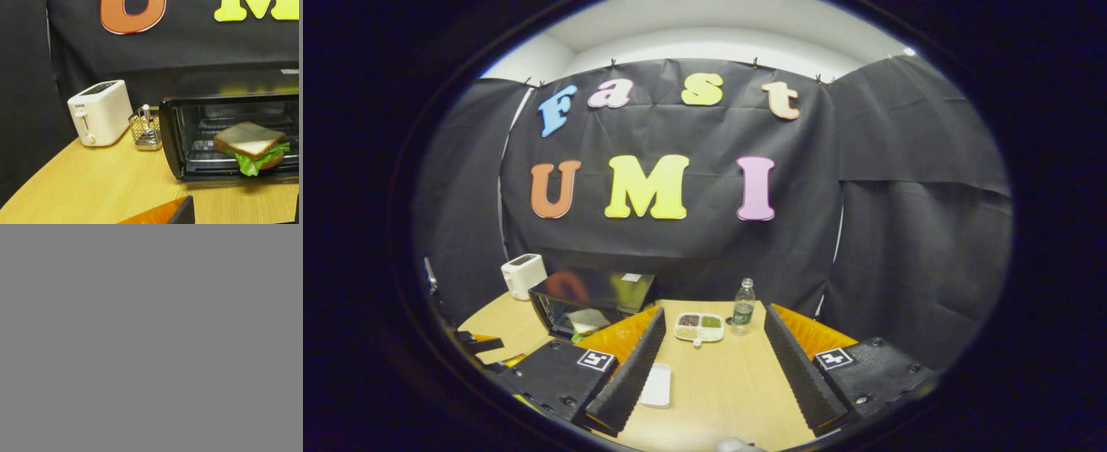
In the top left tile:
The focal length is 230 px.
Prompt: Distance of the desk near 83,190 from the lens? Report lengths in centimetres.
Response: 42.9 centimetres

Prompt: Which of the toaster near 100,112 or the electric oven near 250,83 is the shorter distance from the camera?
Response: the electric oven

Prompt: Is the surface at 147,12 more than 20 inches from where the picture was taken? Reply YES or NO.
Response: YES

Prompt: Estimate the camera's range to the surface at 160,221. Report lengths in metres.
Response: 0.114 metres

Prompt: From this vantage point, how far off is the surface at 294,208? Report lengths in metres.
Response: 0.256 metres

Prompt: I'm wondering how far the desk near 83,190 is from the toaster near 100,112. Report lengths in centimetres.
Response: 22.2 centimetres

